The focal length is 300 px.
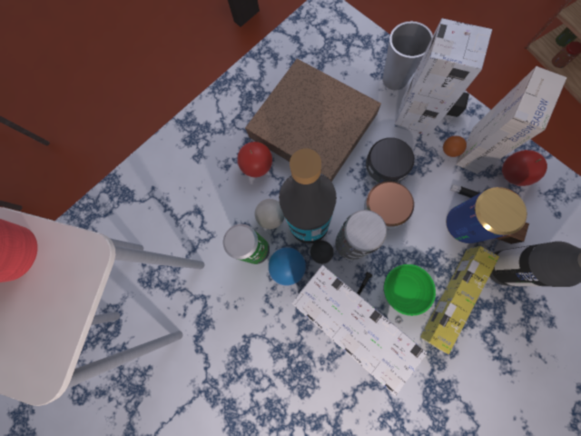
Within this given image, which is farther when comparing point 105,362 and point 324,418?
point 324,418

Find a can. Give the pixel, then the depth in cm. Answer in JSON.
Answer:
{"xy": [487, 216], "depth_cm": 44.2}

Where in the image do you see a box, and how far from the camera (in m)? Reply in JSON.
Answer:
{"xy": [459, 298], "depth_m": 0.481}

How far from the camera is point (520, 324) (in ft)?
1.664

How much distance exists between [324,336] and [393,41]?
556 mm

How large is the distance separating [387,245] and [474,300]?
160 millimetres

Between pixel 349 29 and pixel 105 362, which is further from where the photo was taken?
pixel 349 29

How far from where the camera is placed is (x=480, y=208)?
44.5 cm

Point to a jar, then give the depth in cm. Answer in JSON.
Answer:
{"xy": [360, 234], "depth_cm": 40.7}

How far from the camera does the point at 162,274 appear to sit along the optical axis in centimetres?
57.1

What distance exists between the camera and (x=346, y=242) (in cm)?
42.5

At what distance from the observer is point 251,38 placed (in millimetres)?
1698

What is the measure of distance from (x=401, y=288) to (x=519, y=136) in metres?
0.297

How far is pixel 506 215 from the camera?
440mm

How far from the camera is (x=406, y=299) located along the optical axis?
0.525m

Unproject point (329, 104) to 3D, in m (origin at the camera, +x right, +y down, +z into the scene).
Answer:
(0.077, -0.222, 0.576)

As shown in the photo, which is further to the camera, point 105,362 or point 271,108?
point 271,108

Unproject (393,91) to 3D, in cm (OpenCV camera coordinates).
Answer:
(21.5, -26.4, 61.7)

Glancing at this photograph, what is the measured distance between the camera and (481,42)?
1.354ft

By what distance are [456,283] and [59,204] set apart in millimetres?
1853
